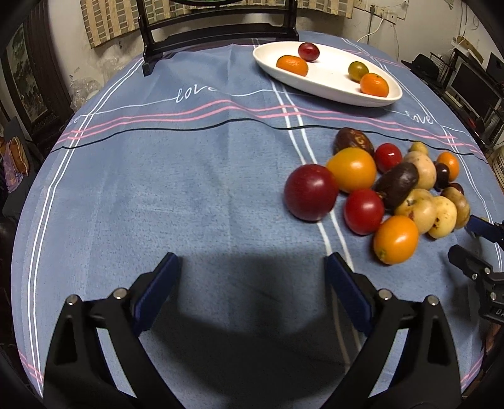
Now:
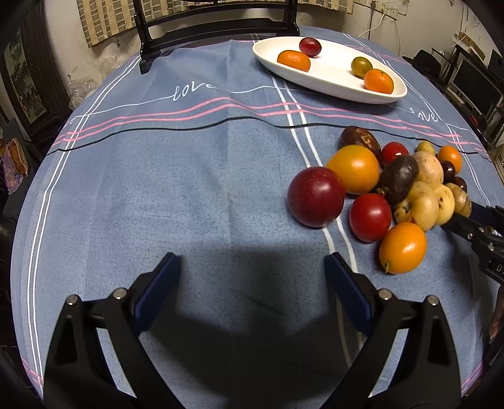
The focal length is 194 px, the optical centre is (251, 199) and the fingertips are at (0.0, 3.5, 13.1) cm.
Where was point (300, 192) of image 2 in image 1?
[295, 186]
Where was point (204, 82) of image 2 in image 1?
[206, 85]
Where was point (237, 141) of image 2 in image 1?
[237, 140]
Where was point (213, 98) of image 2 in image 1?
[214, 101]
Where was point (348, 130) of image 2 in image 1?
[342, 131]
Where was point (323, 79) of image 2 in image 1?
[320, 83]
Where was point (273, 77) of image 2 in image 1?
[272, 81]
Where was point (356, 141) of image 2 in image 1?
[350, 142]
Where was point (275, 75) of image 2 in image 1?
[273, 79]
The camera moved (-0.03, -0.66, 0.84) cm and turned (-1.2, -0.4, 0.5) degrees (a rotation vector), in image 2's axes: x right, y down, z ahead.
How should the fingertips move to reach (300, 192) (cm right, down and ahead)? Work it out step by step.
Match in image 1: (295, 186)
Lens distortion: small
Without the rotation = (295, 186) rotated by (1.2, 0.4, -0.5) degrees = (296, 181)
Parallax in y = 181 − 192 = -11 px
Pixels from centre = 181 − 199 = -18 px
Depth = (focal length × move down − pixels from centre × move ahead) / parallax = (194 × (-0.66) − (-18) × 0.84) / (-11) = (-128.04 − (-15.12)) / (-11) = -112.92 / (-11) = 10.3 cm
Right of the camera = (x − centre x) × depth / focal length = (300 − 251) × 10.3 / 194 = 2.6 cm
Down from the camera = (y − centre y) × depth / focal length = (192 − 199) × 10.3 / 194 = -0.4 cm
From the fingertips = (right, down, depth) − fingertips = (2.6, -0.4, 10.3) − (0.0, 3.5, 13.1) = (2.6, -3.9, -2.8) cm
If I closed now, would that point be between the fingertips? no
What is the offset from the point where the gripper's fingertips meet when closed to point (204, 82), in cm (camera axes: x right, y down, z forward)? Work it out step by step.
Match in image 1: (206, 85)
Lens distortion: too large to triangulate
Depth by eye ≈ 21.5 cm
Right of the camera ≈ -6.1 cm
Down from the camera ≈ -15.3 cm
From the fingertips = (right, down, depth) − fingertips = (-6.1, -15.3, 21.5) − (0.0, 3.5, 13.1) = (-6.1, -18.8, 8.4) cm
If I closed now, would that point be between the fingertips? no
